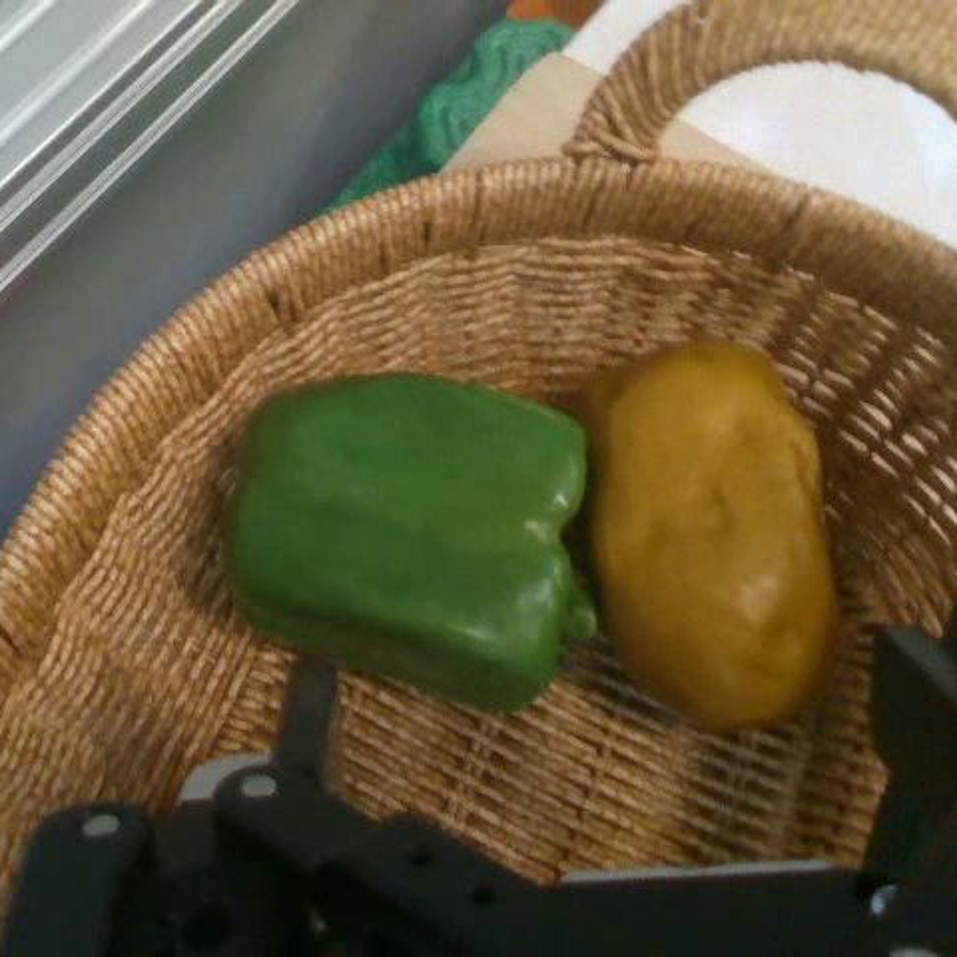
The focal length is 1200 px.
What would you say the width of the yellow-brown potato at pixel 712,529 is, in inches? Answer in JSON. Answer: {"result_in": 2.1}
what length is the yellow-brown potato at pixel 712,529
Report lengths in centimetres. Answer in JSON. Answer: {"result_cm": 9.1}
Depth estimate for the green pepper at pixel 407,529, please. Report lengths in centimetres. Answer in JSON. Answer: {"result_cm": 25.4}
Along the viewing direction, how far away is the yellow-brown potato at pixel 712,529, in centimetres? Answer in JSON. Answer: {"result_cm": 26.6}
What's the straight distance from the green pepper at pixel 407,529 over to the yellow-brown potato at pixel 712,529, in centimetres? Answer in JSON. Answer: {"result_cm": 6.8}
